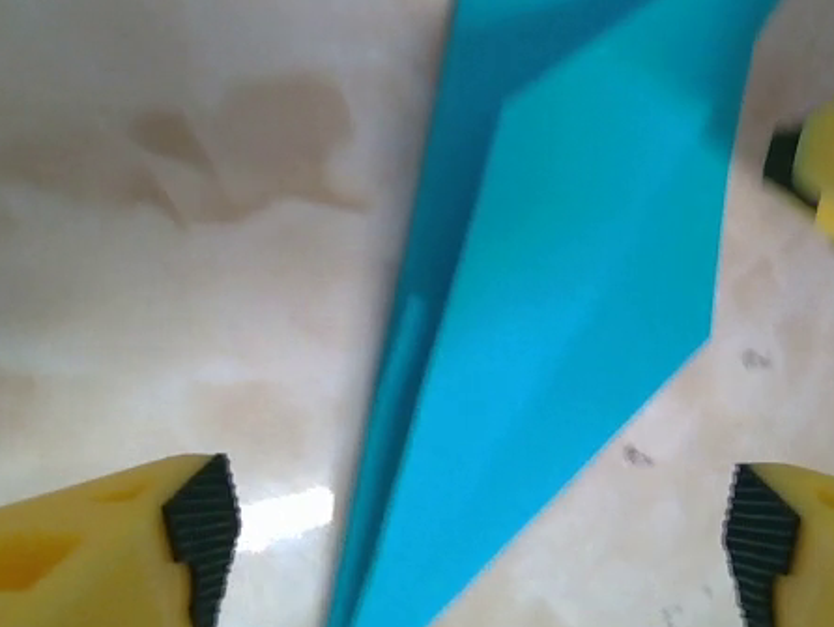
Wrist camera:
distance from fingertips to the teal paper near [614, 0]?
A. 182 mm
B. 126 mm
B.
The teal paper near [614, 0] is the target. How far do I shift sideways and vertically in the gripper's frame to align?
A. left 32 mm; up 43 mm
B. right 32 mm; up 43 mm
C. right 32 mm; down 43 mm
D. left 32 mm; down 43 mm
B.
